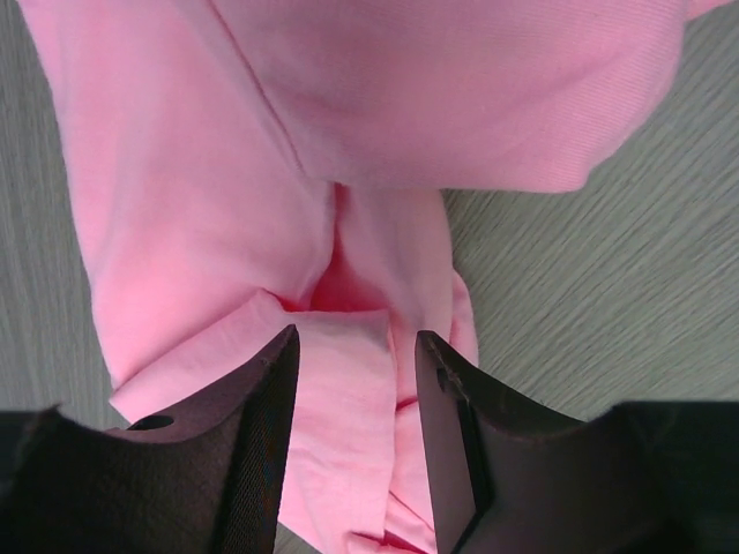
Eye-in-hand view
> Looking at this photo, what's the depth of the pink cloth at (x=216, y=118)?
145 mm.
> What's the horizontal offset of the pink cloth from the tool tip in this view?
46 mm to the left.
